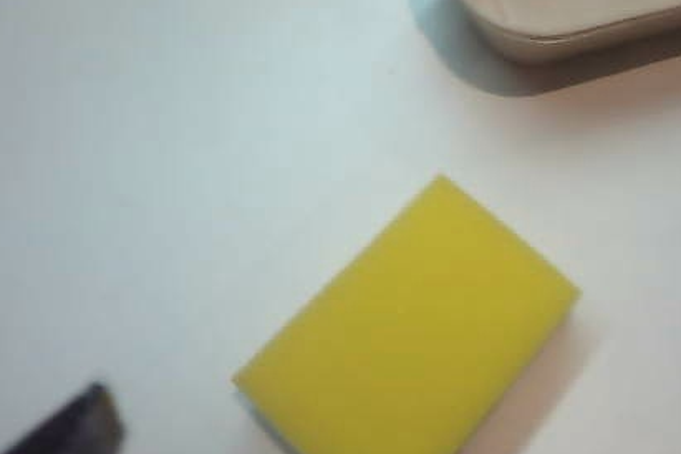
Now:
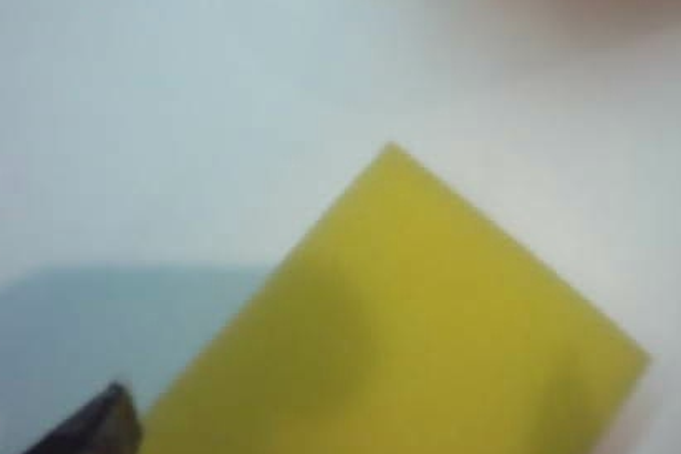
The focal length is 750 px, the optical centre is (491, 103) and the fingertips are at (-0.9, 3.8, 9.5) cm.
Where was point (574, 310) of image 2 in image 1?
[536, 263]
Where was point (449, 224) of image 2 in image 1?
[468, 216]
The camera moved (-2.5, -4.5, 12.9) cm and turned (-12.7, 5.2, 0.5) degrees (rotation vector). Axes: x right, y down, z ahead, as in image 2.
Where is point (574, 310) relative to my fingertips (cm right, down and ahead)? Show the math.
Match in image 1: (536, 263)
Lens distortion: small
Corrected for the turn = (536, 263) rotated by (12.7, -5.2, -0.5) degrees = (468, 94)
Parallax in y = 94 − 310 = -216 px
Pixels from centre = 94 − 103 = -9 px
Depth = (focal length × move down − pixels from centre × move ahead) ÷ parallax = (750 × (-4.5) − (-9) × 12.9) ÷ (-216) = (-3375 − (-116.1)) ÷ (-216) = -3258.9 ÷ (-216) = 15.1 cm
Right of the camera = (x − centre x) × depth ÷ focal length = (574 − 491) × 15.1 ÷ 750 = 1.7 cm
Down from the camera = (y − centre y) × depth ÷ focal length = (310 − 103) × 15.1 ÷ 750 = 4.2 cm
From the fingertips = (right, down, depth) − fingertips = (1.7, 4.2, 15.1) − (-0.9, 3.8, 9.5) = (2.6, 0.4, 5.6) cm
If I closed now, would that point be between the fingertips? no
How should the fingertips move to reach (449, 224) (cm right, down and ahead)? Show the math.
Match in image 1: (468, 216)
Lens distortion: small
Corrected for the turn = (468, 216) rotated by (12.7, -5.2, -0.5) degrees = (400, 49)
Parallax in y = 49 − 224 = -175 px
Pixels from centre = 49 − 103 = -54 px
Depth = (focal length × move down − pixels from centre × move ahead) ÷ parallax = (750 × (-4.5) − (-54) × 12.9) ÷ (-175) = (-3375 − (-696.6)) ÷ (-175) = -2678.4 ÷ (-175) = 15.3 cm
Right of the camera = (x − centre x) × depth ÷ focal length = (449 − 491) × 15.3 ÷ 750 = -0.9 cm
Down from the camera = (y − centre y) × depth ÷ focal length = (224 − 103) × 15.3 ÷ 750 = 2.5 cm
From the fingertips = (right, down, depth) − fingertips = (-0.9, 2.5, 15.3) − (-0.9, 3.8, 9.5) = (0.0, -1.3, 5.8) cm
If I closed now, would that point be between the fingertips? no
